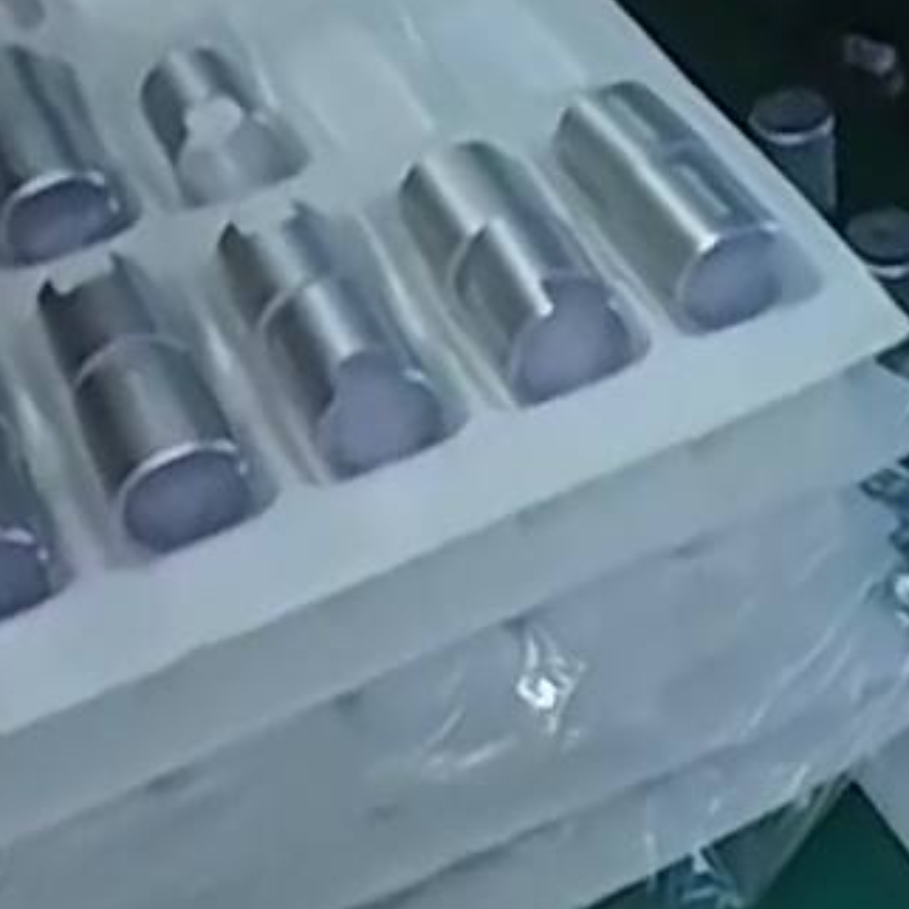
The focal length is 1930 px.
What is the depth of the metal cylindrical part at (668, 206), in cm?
45.5
